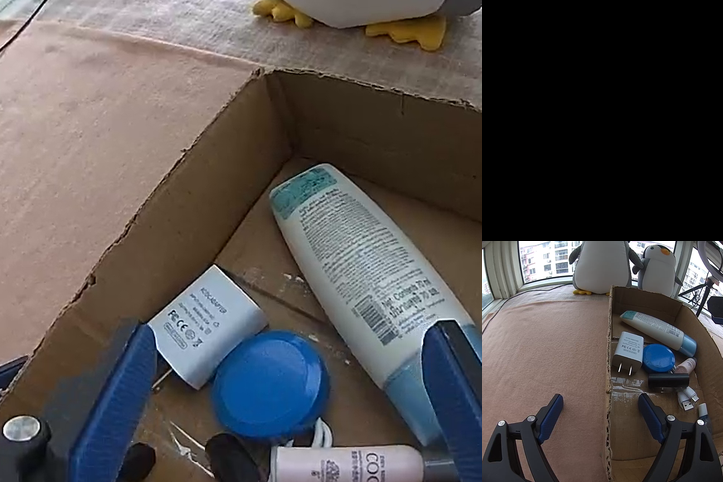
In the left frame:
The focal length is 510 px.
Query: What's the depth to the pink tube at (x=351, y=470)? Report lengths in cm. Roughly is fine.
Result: 16 centimeters
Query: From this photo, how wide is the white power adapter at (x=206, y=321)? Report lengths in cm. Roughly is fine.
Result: 5 centimeters
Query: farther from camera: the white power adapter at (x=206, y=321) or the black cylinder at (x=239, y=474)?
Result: the white power adapter
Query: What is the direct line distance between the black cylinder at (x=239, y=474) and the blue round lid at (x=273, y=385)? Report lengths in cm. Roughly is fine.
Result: 4 centimeters
